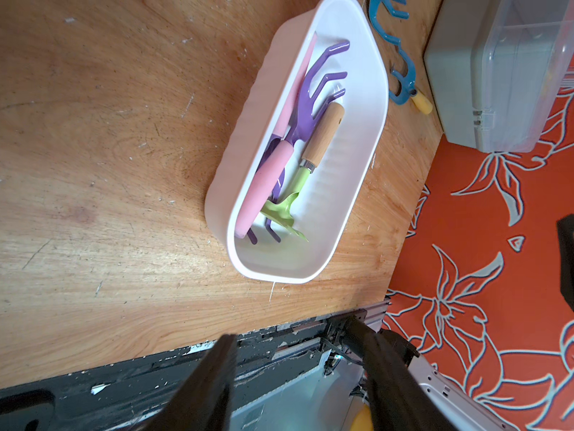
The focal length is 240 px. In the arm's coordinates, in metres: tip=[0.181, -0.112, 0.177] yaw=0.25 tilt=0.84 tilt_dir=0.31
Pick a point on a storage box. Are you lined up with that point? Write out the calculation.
Storage box: pixel (352, 167)
Going straight down, the gripper lands at: (149, 218)
Error right in the image ≈ 0.222 m
Error up in the image ≈ 0.002 m
Image right, in the arm's axes = (cos(yaw), sin(yaw)) = (cos(0.25), sin(0.25)) = (0.969, 0.247)
Image up, in the arm's axes = (-sin(yaw), cos(yaw)) = (-0.247, 0.969)
Move = error right × image right + error up × image up = 0.222 × (0.969, 0.247) + 0.002 × (-0.247, 0.969) = (0.215, 0.057) m
Goal = tip + move = (0.181, -0.112) + (0.215, 0.057) = (0.396, -0.055) m
Length of the move = √(0.215² + 0.057²) = 0.222 m
Lined up (within 0.02 m)? 0.222 ≥ 0.02, so no
